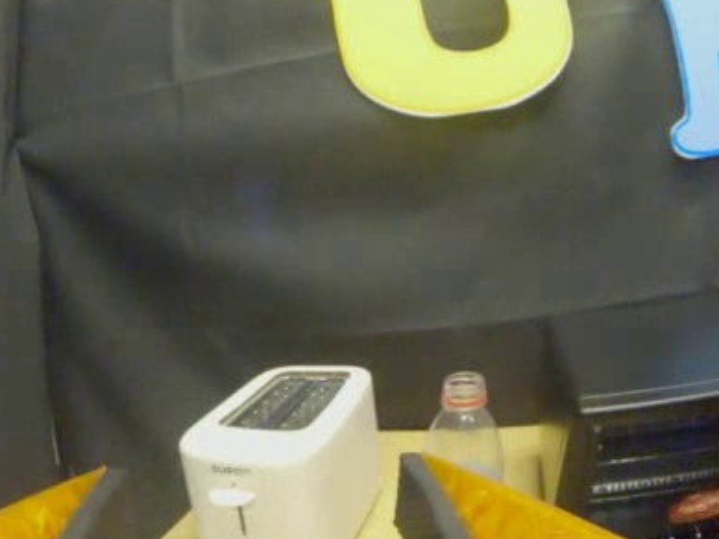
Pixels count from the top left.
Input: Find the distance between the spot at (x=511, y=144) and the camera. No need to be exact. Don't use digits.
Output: Seventy-three centimetres
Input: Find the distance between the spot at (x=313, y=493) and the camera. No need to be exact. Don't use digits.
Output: Forty-seven centimetres
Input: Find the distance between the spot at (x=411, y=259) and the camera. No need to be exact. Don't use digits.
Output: Seventy-eight centimetres
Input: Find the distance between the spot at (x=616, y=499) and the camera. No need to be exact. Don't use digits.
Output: Fifty centimetres
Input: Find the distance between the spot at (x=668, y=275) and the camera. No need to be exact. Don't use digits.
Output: Seventy-two centimetres
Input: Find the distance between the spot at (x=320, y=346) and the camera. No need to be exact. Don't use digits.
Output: Eighty-two centimetres
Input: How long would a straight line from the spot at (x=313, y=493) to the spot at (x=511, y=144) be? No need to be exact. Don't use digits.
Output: Fifty-three centimetres
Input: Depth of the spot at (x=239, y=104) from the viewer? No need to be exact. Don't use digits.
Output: Seventy-eight centimetres
